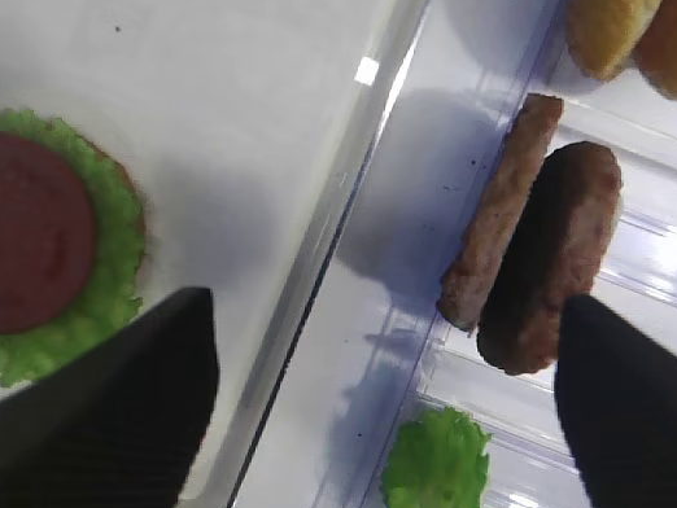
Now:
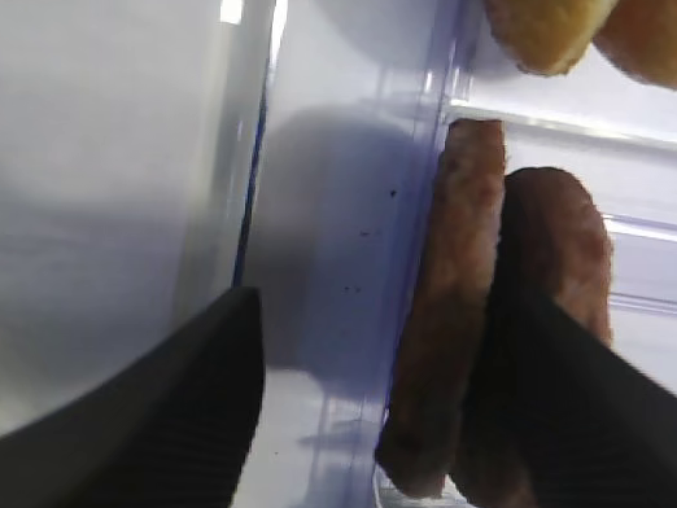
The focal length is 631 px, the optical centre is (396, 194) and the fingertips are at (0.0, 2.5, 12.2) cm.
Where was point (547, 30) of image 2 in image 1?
[603, 39]
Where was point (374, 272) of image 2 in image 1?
[447, 219]
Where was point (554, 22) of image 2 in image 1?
[608, 34]
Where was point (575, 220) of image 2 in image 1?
[604, 163]
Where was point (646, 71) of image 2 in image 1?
[668, 84]
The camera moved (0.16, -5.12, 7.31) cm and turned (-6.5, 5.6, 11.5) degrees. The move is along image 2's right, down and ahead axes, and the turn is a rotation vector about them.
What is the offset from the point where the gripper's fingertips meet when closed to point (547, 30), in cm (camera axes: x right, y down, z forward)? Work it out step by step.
In image 1: (603, 39)
Lens distortion: small
With the camera's turn undone = (603, 39) rotated by (6.5, -5.6, -11.5) degrees = (501, -67)
Parallax in y = -67 - 30 = -97 px
Pixels from centre = -67 - 194 = -261 px
Depth = (focal length * move down - pixels from centre * move ahead) / parallax = (631 * (-5.12) - (-261) * 7.31) / (-97) = (-3230.72 - (-1907.91)) / (-97) = -1322.81 / (-97) = 13.6 cm
Right of the camera = (x - centre x) * depth / focal length = (547 - 396) * 13.6 / 631 = 3.3 cm
Down from the camera = (y - centre y) * depth / focal length = (30 - 194) * 13.6 / 631 = -3.5 cm
Offset = (right, down, depth) - fingertips = (3.3, -3.5, 13.6) - (0.0, 2.5, 12.2) = (3.3, -6.0, 1.4) cm
Would the fingertips close on that exact spot? no
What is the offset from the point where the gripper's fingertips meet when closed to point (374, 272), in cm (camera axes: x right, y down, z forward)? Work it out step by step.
In image 1: (447, 219)
Lens distortion: small
With the camera's turn undone = (447, 219) rotated by (6.5, -5.6, -11.5) degrees = (382, 143)
Parallax in y = 143 - 272 = -129 px
Pixels from centre = 143 - 194 = -51 px
Depth = (focal length * move down - pixels from centre * move ahead) / parallax = (631 * (-5.12) - (-51) * 7.31) / (-129) = (-3230.72 - (-372.81)) / (-129) = -2857.91 / (-129) = 22.2 cm
Right of the camera = (x - centre x) * depth / focal length = (374 - 396) * 22.2 / 631 = -0.8 cm
Down from the camera = (y - centre y) * depth / focal length = (272 - 194) * 22.2 / 631 = 2.7 cm
Offset = (right, down, depth) - fingertips = (-0.8, 2.7, 22.2) - (0.0, 2.5, 12.2) = (-0.8, 0.2, 10.0) cm
Would the fingertips close on that exact spot? no
